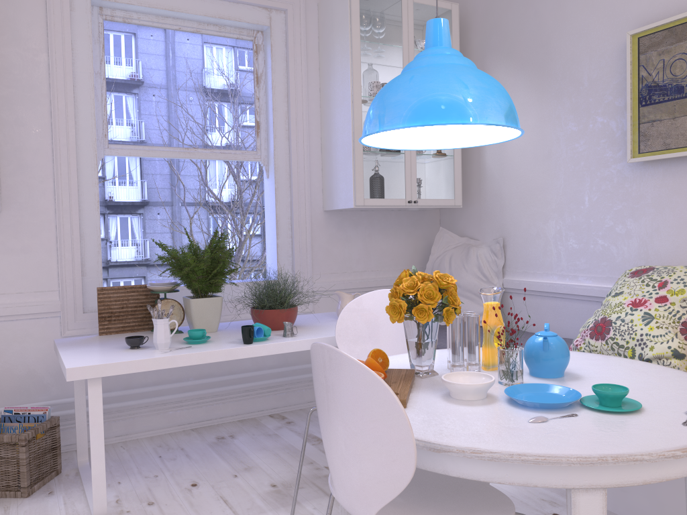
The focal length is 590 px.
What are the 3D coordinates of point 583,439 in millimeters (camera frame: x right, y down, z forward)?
(523, 397, 1296)

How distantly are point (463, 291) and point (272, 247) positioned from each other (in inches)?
49.3

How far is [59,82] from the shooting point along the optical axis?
10.0 feet

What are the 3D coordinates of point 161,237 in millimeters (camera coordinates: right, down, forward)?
(-2021, -220, 6600)

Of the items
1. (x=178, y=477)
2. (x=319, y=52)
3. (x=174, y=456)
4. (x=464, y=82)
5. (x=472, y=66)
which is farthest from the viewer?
(x=319, y=52)

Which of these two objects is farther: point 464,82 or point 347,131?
point 347,131

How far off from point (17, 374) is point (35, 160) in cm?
109

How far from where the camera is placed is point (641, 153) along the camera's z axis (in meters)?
2.84

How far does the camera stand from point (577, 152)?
127 inches

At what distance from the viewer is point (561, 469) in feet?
4.04

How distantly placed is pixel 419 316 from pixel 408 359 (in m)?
0.39

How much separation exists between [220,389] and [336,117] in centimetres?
176

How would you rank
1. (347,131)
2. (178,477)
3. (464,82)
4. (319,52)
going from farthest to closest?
(319,52) → (347,131) → (178,477) → (464,82)

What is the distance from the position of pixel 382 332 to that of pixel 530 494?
0.89 m

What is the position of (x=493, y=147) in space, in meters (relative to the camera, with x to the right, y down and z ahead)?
(0.95, -0.70, 3.79)

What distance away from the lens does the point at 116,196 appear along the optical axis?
20.9ft

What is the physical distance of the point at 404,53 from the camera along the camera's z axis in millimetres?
3622

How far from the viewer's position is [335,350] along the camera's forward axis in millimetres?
1301

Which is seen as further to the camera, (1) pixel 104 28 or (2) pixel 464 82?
(1) pixel 104 28

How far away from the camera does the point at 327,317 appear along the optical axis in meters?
3.33

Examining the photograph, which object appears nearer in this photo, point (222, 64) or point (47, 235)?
point (47, 235)

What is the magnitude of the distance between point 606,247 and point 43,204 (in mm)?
2909

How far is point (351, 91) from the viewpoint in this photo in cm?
346
